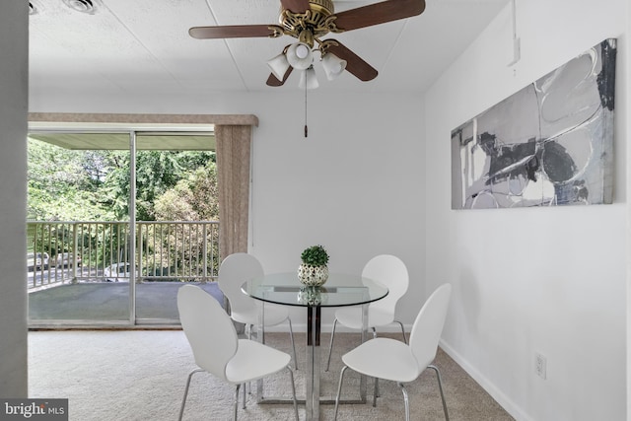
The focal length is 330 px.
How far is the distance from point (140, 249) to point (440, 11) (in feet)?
14.8

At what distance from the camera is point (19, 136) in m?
0.84

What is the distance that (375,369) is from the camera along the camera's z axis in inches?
66.2

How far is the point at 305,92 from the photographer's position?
11.6ft

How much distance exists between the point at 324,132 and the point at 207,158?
1779 mm

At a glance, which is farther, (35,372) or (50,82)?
(50,82)

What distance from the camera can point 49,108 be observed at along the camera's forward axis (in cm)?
352

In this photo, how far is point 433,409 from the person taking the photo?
2098 mm

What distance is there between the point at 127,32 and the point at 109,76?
1007 mm

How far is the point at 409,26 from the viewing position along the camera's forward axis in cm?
227

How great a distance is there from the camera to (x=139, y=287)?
4.68 meters

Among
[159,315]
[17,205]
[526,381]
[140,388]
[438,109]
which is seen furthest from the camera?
[159,315]

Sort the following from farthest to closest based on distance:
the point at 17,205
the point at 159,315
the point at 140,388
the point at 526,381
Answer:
the point at 159,315
the point at 140,388
the point at 526,381
the point at 17,205

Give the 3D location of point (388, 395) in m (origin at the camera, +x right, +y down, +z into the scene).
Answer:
(0.51, 1.29, 2.29)

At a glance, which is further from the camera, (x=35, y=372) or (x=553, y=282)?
(x=35, y=372)

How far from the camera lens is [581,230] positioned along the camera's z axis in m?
1.51

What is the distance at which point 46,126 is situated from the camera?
3590mm

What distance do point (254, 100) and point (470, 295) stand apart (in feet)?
9.33

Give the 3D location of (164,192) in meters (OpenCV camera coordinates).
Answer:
(-2.13, -0.25, 4.61)

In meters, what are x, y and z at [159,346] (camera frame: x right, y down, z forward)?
(-1.48, 1.29, 3.11)

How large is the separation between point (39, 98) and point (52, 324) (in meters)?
2.44

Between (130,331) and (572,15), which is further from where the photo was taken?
(130,331)

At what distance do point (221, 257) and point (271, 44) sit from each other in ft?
6.84
